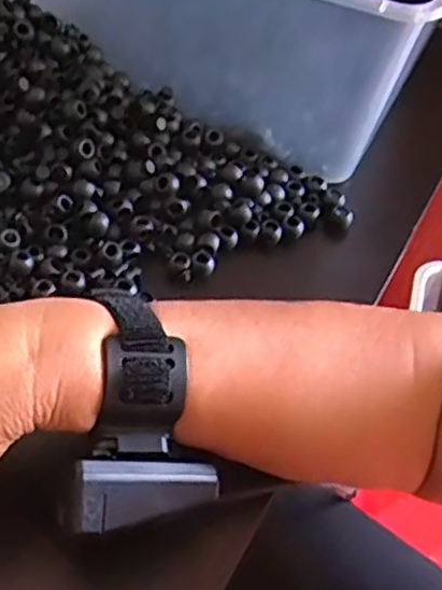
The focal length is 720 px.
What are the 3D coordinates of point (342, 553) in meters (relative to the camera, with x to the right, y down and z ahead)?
(0.083, 0.179, 0.499)

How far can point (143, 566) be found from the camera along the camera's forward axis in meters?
0.375

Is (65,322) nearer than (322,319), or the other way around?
(65,322)

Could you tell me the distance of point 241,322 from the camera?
327mm

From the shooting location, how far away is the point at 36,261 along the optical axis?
1.389 feet

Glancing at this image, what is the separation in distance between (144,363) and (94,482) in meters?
0.053

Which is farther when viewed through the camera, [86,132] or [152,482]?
[86,132]

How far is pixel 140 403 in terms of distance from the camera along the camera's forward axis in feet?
0.963

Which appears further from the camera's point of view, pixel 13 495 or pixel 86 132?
pixel 86 132

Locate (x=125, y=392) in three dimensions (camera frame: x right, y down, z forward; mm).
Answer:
(-39, 40, 289)

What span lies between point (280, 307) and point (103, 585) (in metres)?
0.175

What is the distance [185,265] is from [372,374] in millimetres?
152

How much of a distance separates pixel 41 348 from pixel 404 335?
0.164 m

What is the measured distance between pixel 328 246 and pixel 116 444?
23.6 cm

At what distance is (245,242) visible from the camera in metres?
0.465

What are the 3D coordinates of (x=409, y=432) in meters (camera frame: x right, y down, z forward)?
(0.085, 0.063, 0.332)

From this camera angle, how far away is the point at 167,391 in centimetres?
29.6

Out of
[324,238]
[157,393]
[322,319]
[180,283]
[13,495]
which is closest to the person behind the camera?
[157,393]

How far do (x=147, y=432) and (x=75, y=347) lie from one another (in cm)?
5.1

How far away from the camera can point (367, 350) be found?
1.083ft

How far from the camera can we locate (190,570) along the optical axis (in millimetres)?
372

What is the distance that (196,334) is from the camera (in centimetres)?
31.6

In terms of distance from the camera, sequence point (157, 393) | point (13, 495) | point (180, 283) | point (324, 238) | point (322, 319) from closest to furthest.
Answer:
point (157, 393) < point (322, 319) < point (13, 495) < point (180, 283) < point (324, 238)
